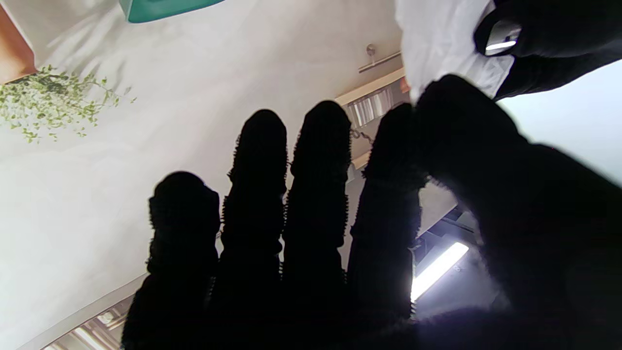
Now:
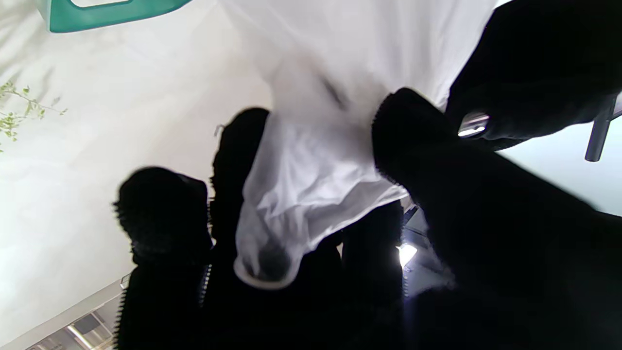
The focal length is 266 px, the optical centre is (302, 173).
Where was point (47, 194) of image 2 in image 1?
[121, 174]
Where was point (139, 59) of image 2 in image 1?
[196, 49]
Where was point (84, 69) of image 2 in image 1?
[150, 61]
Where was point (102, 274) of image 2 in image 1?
hidden
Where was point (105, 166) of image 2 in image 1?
[167, 150]
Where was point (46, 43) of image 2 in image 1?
[120, 39]
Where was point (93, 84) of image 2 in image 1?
[158, 74]
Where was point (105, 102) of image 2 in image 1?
[168, 90]
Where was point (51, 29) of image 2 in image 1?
[129, 19]
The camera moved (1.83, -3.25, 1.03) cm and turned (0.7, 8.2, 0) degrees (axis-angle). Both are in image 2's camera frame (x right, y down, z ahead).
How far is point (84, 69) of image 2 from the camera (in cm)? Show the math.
In image 1: (150, 61)
Lens distortion: small
With the camera's turn undone = (150, 61) rotated by (-0.7, -8.2, 0) degrees = (96, 54)
Disparity in y = 54 - 69 = -15 px
Pixels from centre = 54 - 173 = -119 px
Depth = (focal length · move down - pixels from centre · move ahead) / disparity = (266 · (-3.25) - (-119) · 1.03) / (-15) = (-864.5 - (-122.57)) / (-15) = -741.93 / (-15) = 49.5 cm
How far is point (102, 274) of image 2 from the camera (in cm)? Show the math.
In image 1: hidden, so can't triangulate
Depth ≈ 60.8 cm
